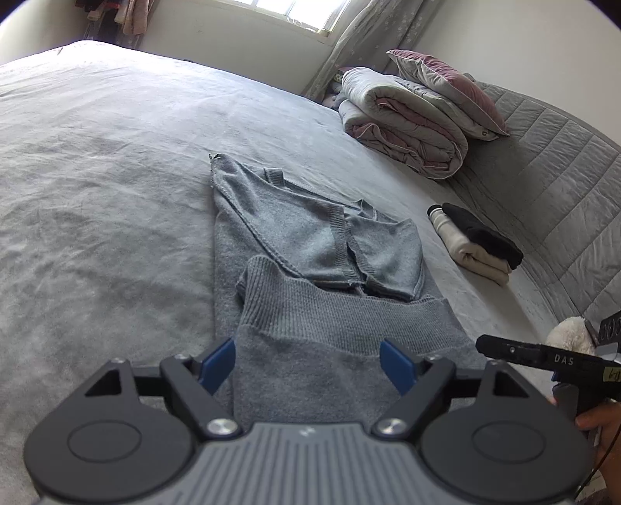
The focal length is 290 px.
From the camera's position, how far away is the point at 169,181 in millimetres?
290

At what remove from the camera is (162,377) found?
85 mm

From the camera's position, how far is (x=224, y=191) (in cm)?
29.0

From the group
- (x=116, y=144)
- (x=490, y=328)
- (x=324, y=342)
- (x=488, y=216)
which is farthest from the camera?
(x=488, y=216)

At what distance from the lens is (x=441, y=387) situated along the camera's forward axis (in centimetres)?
7.8

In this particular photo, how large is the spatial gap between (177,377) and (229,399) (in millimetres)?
78

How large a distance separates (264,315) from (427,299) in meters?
0.22

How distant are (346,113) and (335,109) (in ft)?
1.92

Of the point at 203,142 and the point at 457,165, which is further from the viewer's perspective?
the point at 457,165

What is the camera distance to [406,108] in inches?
34.45

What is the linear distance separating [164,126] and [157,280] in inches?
13.16

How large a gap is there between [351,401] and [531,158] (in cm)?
116.6

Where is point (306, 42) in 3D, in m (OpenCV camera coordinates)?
(0.006, -1.829, 1.775)

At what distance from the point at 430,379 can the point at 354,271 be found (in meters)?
0.23

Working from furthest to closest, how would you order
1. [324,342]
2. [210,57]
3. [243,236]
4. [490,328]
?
[210,57] > [490,328] > [243,236] > [324,342]

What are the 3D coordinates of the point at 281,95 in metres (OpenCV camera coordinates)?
(-0.103, -0.743, 1.055)

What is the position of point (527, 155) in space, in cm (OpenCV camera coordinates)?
(86.7, -46.0, 81.7)

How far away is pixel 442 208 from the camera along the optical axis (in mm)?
588

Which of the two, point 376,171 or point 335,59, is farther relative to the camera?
point 335,59

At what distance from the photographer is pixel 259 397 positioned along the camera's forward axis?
0.16 metres

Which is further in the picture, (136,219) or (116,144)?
(116,144)

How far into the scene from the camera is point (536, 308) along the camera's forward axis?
0.57m

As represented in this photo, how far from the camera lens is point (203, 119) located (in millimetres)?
479
